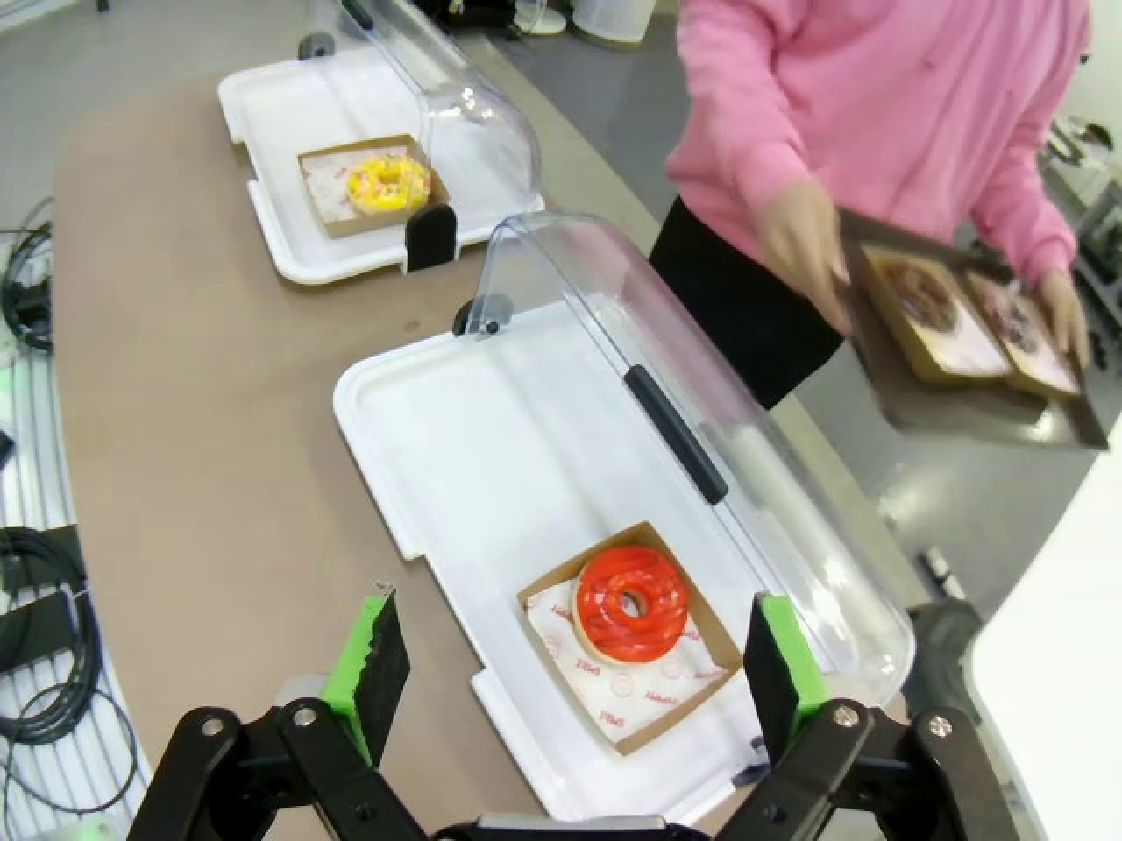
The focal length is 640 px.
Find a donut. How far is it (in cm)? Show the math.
Location: (628, 594)
Edges: (630, 545), (630, 663)
Size in pixels = 663 - 545 = 118 px
Actual size ≈ 9.1 cm
Distance from the camera = focal length * actual size / size in pixels = 640 * 9.1 / 118 = 49.4 cm
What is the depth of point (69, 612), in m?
0.485
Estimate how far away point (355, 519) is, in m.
0.486
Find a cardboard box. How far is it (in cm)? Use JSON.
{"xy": [723, 649], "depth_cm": 47.7}
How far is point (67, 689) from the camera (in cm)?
45.2
